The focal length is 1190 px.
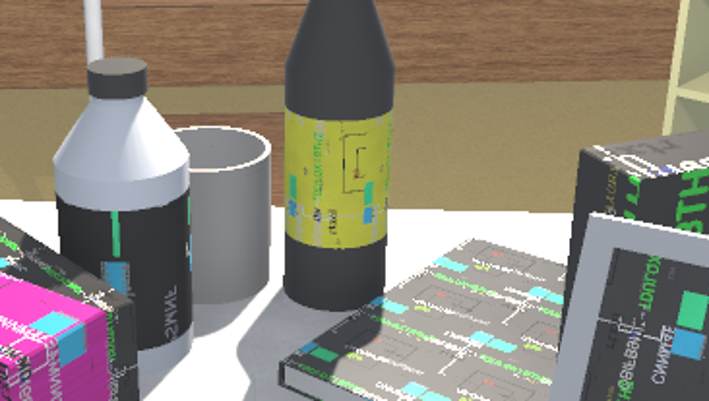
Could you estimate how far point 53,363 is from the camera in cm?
30.4

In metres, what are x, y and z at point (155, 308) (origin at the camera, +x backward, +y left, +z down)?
(-0.598, 0.101, 0.056)

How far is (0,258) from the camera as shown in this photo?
0.56 metres

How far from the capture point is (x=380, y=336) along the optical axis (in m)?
0.63

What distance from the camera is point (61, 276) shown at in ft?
1.80

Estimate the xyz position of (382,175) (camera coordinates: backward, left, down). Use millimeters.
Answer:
(-664, -15, -14)

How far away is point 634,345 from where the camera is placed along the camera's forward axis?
363 millimetres

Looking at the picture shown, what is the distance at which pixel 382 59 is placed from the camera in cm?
63.9

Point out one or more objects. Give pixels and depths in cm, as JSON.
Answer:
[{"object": "bottle", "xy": [130, 208], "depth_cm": 57.1}, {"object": "mug", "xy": [229, 212], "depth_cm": 66.4}]

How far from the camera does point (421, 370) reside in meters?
0.60

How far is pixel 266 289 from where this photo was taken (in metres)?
0.70
